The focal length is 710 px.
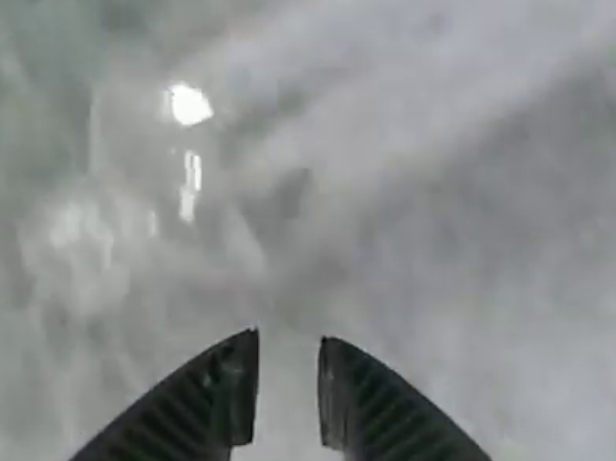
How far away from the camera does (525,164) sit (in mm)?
156

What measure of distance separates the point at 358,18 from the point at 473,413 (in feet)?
0.332

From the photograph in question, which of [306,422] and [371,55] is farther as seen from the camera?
[306,422]

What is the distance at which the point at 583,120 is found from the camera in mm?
155

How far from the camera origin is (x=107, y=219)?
142 mm

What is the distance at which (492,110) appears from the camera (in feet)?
0.491

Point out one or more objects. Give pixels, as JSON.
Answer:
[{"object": "clear bottle", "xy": [454, 41]}]

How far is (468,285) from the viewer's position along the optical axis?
0.537 ft

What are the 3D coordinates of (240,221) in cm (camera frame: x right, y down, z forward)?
(-1.4, -0.2, 14.7)

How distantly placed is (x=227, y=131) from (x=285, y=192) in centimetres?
1.7

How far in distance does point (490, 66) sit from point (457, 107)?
0.42 inches

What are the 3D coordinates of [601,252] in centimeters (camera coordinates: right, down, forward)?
(7.0, 0.5, 16.8)

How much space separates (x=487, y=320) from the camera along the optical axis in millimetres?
168

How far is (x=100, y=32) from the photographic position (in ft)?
0.425

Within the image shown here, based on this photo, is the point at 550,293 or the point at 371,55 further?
the point at 550,293

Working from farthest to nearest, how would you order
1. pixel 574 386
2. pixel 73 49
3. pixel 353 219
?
1. pixel 574 386
2. pixel 353 219
3. pixel 73 49

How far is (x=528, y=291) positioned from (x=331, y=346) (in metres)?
0.061

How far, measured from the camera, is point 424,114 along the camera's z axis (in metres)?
0.147
